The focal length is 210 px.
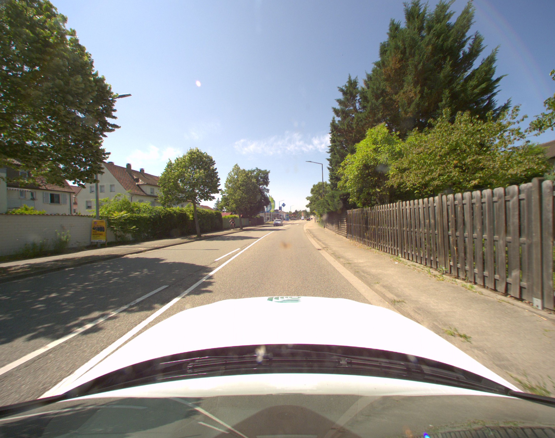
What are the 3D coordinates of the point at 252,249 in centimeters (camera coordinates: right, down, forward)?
(-142, 153, 1004)

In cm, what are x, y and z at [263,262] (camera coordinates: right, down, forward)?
(-63, 152, 718)

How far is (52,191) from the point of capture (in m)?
27.3

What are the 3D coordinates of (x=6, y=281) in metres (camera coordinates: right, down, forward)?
(-6.77, 1.55, 5.13)

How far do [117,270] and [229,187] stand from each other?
978 inches

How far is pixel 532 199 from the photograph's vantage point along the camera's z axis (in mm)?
3094

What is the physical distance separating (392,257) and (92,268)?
9425 millimetres

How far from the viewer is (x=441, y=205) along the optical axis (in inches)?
195

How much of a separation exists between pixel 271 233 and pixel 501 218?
59.3ft

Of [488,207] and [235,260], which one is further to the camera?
[235,260]

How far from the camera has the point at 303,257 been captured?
7895mm

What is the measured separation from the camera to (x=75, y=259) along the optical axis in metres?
7.38

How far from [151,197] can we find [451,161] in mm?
47444

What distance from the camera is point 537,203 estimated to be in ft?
9.95

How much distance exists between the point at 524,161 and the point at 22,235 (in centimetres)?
1775

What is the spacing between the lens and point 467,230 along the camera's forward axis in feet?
14.1

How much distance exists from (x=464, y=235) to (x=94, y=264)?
1063 centimetres

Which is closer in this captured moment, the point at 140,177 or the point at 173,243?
the point at 173,243

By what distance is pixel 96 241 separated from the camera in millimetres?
12228

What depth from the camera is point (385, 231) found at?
7941 millimetres

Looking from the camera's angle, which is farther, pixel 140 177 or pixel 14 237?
pixel 140 177

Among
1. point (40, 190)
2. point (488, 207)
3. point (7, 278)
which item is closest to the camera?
point (488, 207)

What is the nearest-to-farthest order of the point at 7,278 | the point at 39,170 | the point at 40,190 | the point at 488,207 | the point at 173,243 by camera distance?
the point at 488,207 → the point at 7,278 → the point at 39,170 → the point at 173,243 → the point at 40,190
